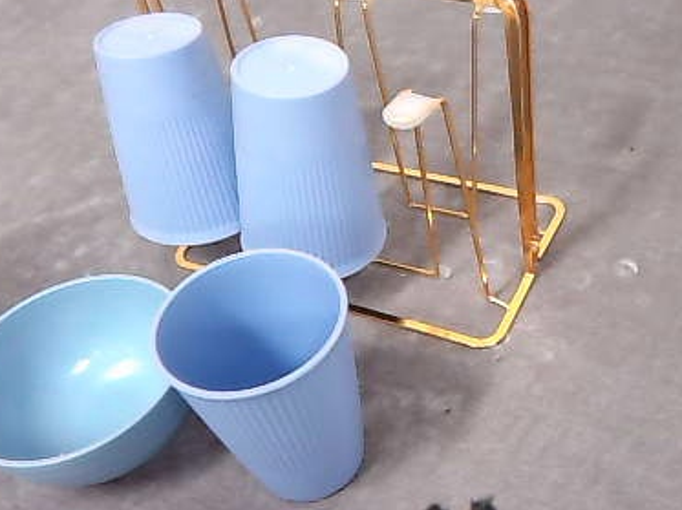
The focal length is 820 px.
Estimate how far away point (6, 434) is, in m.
0.412
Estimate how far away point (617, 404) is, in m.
0.419
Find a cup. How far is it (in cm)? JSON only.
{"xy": [167, 90], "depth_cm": 42.2}
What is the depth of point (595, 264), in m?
0.484
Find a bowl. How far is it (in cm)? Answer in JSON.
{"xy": [61, 395], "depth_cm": 44.6}
